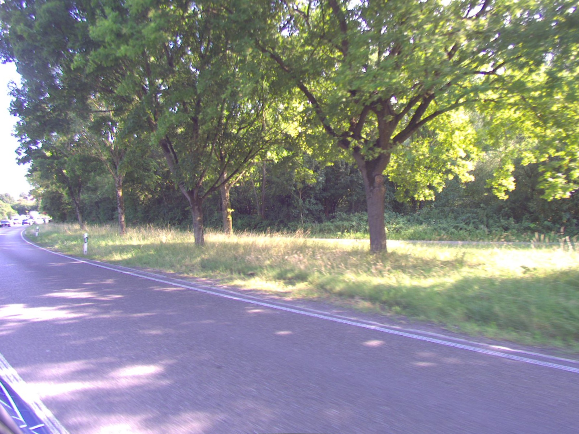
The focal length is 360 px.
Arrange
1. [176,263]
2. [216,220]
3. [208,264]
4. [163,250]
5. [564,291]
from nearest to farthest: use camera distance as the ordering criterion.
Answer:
[564,291], [208,264], [176,263], [163,250], [216,220]

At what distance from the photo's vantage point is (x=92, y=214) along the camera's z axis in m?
60.2

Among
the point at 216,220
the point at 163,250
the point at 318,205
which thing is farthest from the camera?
the point at 216,220

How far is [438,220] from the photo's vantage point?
88.2 ft

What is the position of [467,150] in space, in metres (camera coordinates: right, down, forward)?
(8.69, -3.16, 17.46)

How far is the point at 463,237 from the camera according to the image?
2249 centimetres

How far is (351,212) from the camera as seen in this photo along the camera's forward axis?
104ft

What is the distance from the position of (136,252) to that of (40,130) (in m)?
5.71

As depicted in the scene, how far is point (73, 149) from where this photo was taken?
32.8 m

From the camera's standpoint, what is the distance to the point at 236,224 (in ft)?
110

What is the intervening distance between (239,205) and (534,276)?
30.1 metres

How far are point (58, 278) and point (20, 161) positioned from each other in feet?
102

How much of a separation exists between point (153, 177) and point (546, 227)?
3200 cm

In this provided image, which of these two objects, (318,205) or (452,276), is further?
(318,205)

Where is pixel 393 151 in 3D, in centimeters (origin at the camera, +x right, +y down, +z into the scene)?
(333, -203, 1147)

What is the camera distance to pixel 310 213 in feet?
105

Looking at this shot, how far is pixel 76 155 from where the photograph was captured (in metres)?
30.1

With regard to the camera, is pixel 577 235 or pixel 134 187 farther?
pixel 134 187

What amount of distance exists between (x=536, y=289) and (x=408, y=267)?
371 cm

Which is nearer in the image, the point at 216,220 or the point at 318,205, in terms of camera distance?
the point at 318,205

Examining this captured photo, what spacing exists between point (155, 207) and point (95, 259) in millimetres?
28653

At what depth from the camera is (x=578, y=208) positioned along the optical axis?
2169 centimetres

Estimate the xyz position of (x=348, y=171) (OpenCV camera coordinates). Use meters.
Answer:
(4.88, -3.67, 29.73)
